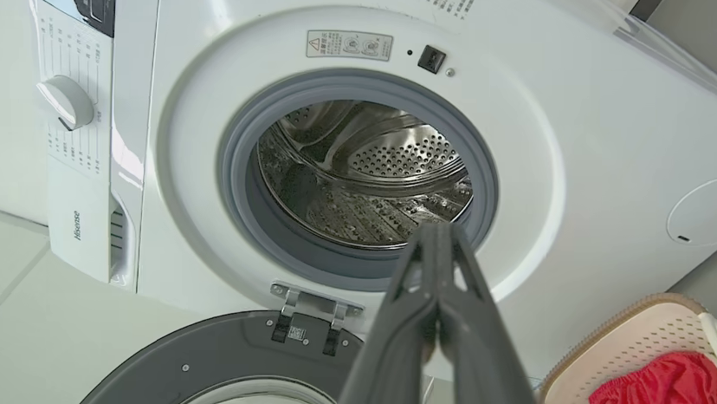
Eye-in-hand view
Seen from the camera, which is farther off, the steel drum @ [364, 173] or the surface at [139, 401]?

The steel drum @ [364, 173]

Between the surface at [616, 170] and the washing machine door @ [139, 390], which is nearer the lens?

The surface at [616, 170]

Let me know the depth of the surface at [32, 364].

1162 millimeters

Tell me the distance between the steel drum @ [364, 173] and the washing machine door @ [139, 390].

585 millimeters

